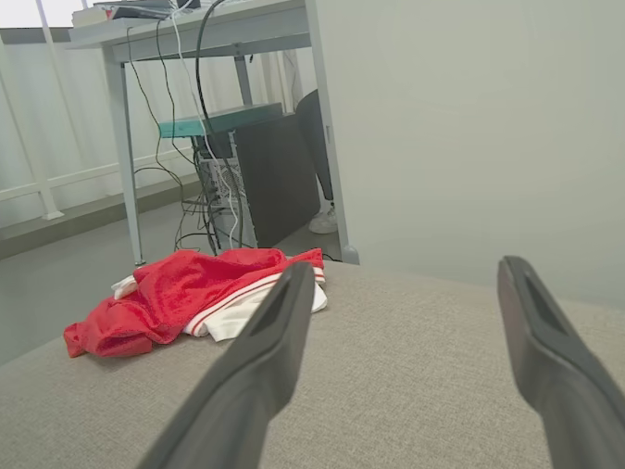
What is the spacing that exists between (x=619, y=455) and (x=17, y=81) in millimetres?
2665

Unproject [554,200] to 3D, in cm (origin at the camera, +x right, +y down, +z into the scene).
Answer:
(37.6, -5.3, 66.3)

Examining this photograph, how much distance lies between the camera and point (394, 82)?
79.2 centimetres

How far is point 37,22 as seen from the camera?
2273mm

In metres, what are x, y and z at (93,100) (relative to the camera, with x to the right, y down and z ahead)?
(-1.051, -0.656, 2.464)

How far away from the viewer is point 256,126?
1.62 m

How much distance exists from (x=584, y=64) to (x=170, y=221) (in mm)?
2015

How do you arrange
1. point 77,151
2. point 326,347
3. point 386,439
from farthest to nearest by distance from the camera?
point 77,151, point 326,347, point 386,439

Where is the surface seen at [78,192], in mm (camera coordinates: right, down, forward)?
(-1139, -209, 2511)

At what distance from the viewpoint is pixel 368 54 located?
811 mm

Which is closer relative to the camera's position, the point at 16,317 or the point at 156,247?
the point at 16,317

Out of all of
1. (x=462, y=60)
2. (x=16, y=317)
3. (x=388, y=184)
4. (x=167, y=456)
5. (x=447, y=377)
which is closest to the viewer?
(x=167, y=456)

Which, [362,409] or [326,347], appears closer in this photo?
[362,409]

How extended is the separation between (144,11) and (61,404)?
1194 mm

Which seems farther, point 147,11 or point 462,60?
point 147,11

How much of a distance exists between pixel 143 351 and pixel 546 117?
60.1 cm

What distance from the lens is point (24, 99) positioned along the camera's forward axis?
2286 mm

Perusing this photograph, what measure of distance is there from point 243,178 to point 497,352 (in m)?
1.32

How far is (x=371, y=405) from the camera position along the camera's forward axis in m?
0.32

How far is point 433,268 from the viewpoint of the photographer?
2.835 feet

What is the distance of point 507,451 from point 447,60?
0.62m

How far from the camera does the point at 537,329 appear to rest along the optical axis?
76 mm

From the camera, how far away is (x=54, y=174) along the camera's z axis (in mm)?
2418
